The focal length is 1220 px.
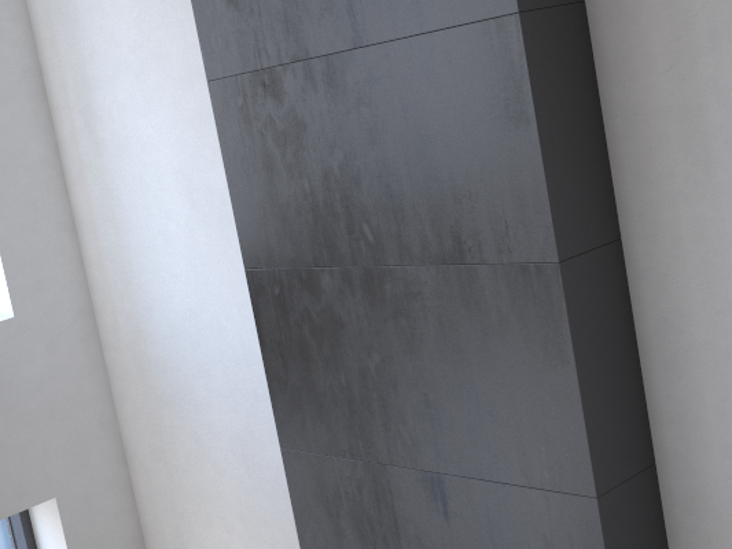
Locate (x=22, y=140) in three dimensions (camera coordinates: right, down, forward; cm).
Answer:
(-171, -67, 596)

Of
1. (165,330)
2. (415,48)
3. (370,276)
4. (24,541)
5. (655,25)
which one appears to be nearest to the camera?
(655,25)

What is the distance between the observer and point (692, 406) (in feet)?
12.5

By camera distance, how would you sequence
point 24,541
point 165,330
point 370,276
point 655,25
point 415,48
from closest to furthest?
point 655,25 < point 415,48 < point 370,276 < point 165,330 < point 24,541

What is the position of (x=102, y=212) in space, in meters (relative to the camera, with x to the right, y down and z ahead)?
(-1.31, -0.31, 5.95)

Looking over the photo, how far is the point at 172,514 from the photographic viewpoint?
6169 mm

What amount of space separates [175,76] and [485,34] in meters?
2.03

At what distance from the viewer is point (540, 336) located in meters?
3.75

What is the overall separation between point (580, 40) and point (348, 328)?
4.31 ft

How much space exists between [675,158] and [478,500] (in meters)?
1.30

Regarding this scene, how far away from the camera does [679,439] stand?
3882mm

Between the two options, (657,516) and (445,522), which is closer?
(657,516)

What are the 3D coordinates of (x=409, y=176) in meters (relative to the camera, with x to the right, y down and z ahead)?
(0.14, -0.32, 3.97)

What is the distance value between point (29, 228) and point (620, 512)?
3.41m

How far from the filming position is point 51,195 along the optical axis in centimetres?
607

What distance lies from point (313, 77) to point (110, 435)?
9.38ft

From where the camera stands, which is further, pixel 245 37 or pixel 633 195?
pixel 245 37

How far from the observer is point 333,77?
4.11 metres

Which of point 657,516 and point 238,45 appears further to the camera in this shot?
point 238,45

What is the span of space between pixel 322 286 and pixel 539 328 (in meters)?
0.96

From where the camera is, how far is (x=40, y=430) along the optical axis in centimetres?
602

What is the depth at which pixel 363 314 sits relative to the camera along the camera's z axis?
4.29 m

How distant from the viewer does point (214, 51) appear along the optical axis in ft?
14.8
